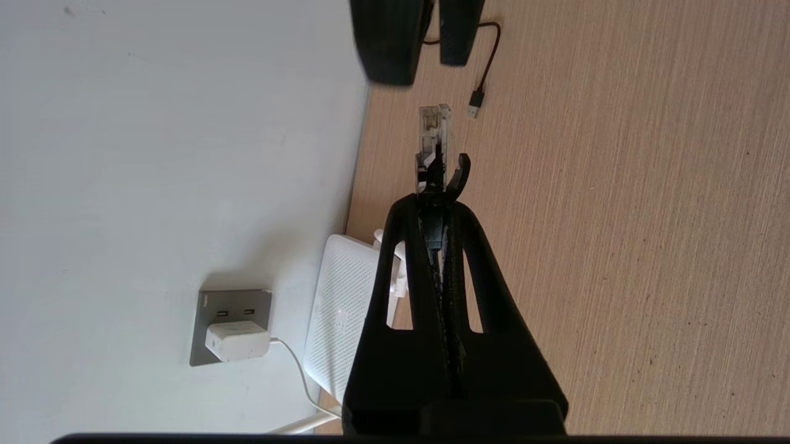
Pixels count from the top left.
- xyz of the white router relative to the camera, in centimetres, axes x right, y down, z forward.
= (-7.1, 10.4, 50.5)
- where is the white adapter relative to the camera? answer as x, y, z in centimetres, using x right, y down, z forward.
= (-17.6, 12.6, 44.3)
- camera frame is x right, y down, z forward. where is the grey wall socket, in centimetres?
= (-20.8, 8.7, 45.5)
